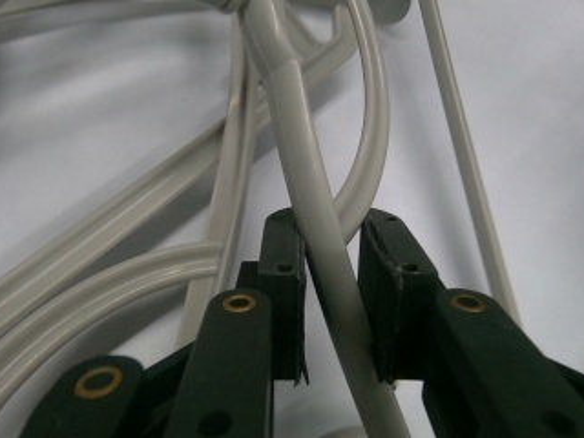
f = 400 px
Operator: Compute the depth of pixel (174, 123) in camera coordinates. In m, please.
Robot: approximately 0.142 m
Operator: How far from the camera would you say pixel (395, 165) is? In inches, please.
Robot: approximately 6.6 in
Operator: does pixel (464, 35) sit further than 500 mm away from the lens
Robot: no
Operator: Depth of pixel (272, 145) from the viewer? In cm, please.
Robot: approximately 14.9 cm
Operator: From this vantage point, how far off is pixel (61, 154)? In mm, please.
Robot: approximately 125 mm
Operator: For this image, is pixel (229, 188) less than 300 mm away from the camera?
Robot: yes
